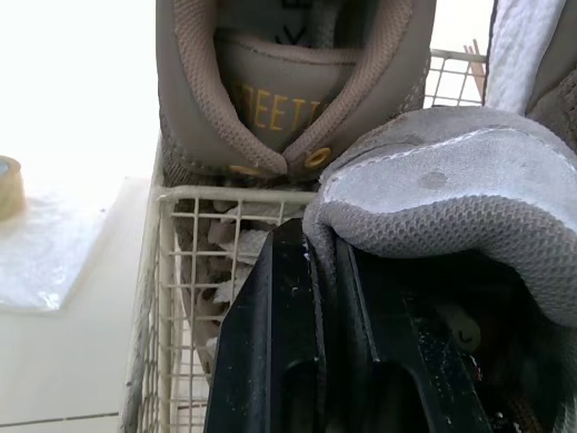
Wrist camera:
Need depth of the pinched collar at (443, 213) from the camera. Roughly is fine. Looks like 61mm.
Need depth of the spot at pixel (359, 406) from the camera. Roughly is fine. 61mm, roughly.
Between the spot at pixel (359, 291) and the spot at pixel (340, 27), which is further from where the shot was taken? The spot at pixel (340, 27) is further.
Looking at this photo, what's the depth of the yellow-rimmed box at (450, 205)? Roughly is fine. I don't see any yellow-rimmed box in this image.
